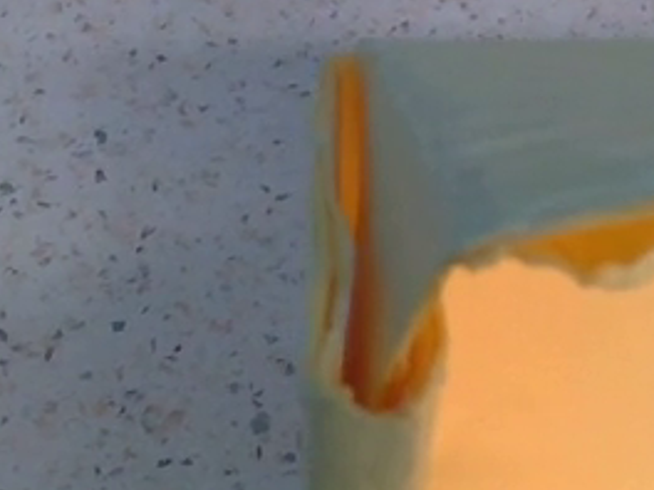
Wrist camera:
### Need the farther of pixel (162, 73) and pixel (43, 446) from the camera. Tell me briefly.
Pixel (162, 73), by depth.

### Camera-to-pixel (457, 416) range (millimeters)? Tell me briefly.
96 millimetres, roughly.

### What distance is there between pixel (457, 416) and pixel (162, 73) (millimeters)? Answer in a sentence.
It comes to 181 millimetres.

